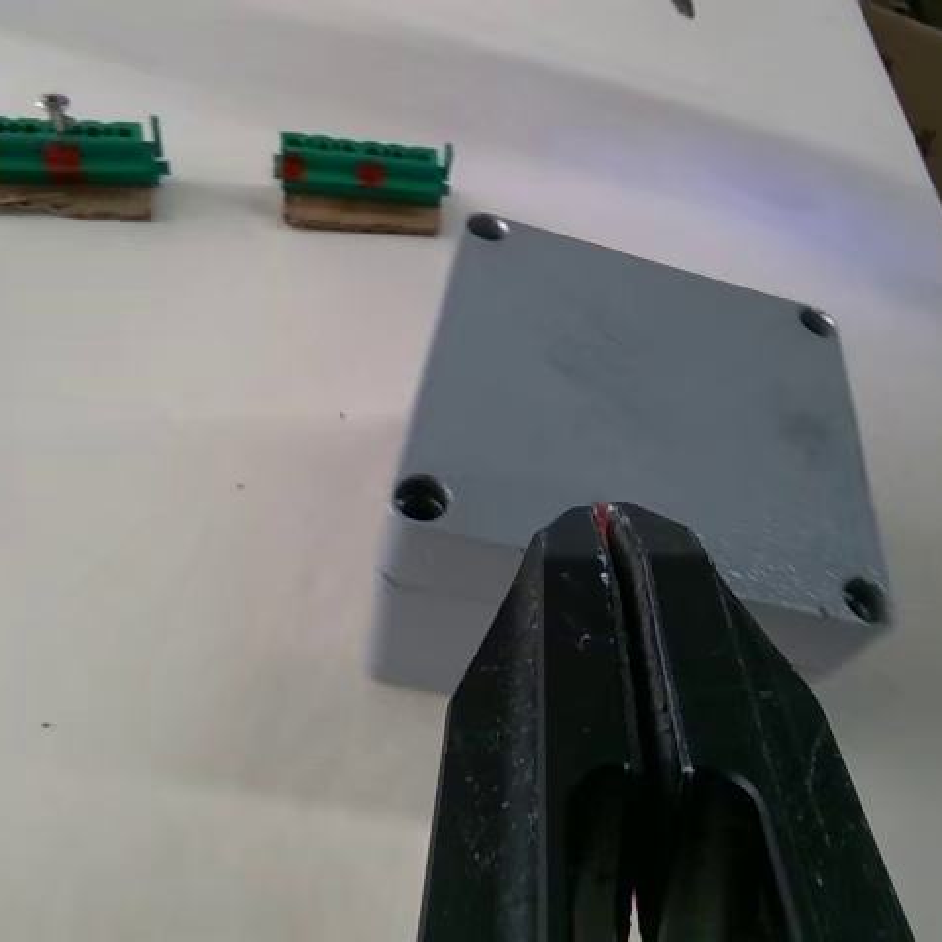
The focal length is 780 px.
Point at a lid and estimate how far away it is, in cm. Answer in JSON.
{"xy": [658, 415], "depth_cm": 12.8}
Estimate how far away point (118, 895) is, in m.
0.118
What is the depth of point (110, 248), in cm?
19.4
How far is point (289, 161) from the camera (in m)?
0.206
